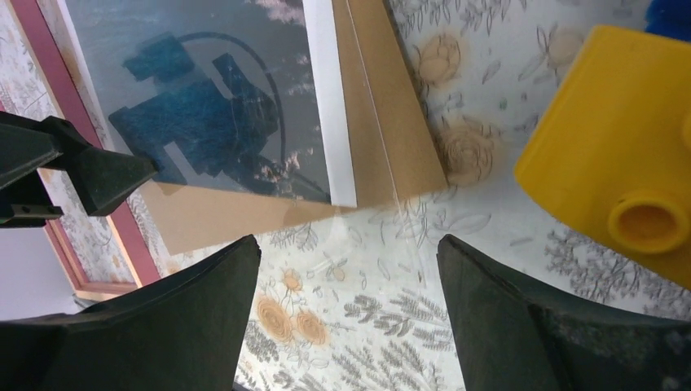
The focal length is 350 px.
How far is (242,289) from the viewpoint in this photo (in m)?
0.13

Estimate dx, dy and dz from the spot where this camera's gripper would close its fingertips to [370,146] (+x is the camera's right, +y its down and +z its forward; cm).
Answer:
(1.1, -4.4, 1.9)

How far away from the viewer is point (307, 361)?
272 mm

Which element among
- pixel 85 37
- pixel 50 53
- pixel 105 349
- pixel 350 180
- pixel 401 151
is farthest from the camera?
pixel 50 53

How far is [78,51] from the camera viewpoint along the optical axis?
0.32 metres

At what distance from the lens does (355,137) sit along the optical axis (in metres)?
0.17

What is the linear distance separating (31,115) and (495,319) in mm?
630

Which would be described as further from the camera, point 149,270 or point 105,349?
point 149,270

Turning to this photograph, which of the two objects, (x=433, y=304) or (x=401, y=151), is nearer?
(x=401, y=151)

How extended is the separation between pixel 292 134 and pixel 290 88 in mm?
25

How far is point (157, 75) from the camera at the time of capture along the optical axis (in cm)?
25.4

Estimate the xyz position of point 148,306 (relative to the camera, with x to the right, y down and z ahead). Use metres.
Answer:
(-0.043, 0.023, 0.075)

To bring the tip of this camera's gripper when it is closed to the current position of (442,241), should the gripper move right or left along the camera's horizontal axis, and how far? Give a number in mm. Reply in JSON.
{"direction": "right", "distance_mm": 38}

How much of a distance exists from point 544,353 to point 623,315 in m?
0.01

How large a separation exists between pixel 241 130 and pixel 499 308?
0.18 metres

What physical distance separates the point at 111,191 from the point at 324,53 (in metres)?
0.24

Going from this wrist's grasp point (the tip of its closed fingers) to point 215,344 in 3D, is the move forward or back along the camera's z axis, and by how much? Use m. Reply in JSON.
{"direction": "back", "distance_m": 0.048}

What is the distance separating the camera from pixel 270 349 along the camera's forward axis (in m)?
0.30

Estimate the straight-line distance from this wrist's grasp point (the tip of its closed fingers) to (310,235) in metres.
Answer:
0.08

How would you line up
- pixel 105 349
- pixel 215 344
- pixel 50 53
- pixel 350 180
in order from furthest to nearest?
pixel 50 53 > pixel 350 180 > pixel 215 344 > pixel 105 349

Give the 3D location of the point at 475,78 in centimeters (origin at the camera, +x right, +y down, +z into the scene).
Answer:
(4.8, -4.6, 13.4)

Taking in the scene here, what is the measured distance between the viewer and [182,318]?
0.269 ft

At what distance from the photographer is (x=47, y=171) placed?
0.53 m

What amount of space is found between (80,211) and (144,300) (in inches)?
21.01

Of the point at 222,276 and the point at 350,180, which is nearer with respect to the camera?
the point at 222,276

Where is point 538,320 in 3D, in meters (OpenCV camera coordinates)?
(0.038, 0.024, 0.069)

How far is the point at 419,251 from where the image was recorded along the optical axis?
0.579 ft
